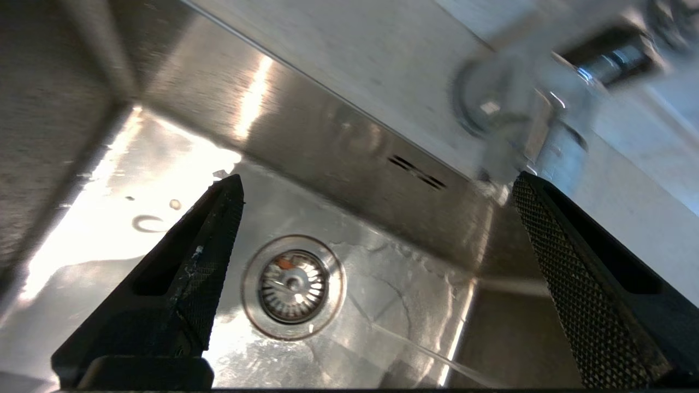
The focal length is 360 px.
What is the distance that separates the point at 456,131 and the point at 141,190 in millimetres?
299

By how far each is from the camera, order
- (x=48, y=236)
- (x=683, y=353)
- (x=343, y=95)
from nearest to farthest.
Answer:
1. (x=683, y=353)
2. (x=343, y=95)
3. (x=48, y=236)

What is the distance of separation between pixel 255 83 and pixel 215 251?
16.9cm

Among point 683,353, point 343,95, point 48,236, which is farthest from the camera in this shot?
point 48,236

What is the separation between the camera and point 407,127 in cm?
22.7

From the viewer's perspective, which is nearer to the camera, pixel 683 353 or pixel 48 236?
pixel 683 353

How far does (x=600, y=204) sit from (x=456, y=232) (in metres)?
0.129

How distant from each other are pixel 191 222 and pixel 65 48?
0.753 ft

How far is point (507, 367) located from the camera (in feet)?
1.259

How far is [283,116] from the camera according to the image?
0.266 m

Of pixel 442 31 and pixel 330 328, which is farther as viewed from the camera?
pixel 330 328

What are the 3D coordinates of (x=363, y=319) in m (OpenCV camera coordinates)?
(0.018, 0.144, 0.434)

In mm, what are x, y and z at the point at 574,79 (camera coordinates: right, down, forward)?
(102, -55, 159)

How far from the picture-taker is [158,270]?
82 mm

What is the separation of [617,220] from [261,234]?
1.161 ft

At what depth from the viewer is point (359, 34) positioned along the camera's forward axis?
21.5cm

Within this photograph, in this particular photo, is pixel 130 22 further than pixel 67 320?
No

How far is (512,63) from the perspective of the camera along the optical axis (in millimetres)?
184

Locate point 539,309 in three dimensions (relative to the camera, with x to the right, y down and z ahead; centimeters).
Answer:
(20.7, 11.7, 38.2)

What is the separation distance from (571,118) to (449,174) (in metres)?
0.101

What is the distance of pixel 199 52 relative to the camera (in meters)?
0.225

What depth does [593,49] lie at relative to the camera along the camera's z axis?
15.0cm

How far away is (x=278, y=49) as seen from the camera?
0.198m
